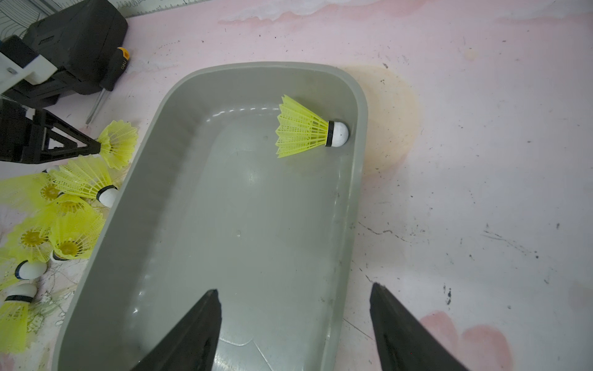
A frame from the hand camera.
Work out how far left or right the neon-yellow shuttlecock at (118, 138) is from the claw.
Around 29.1 centimetres left.
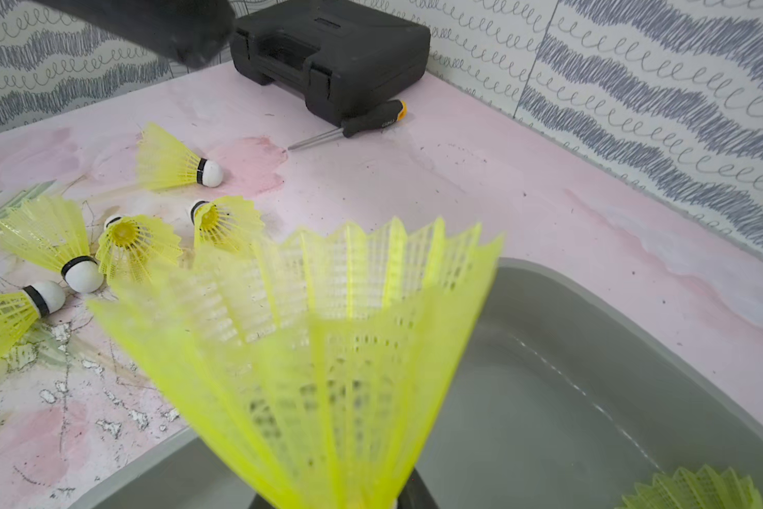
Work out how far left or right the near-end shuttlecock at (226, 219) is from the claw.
Around 10.8 centimetres left.
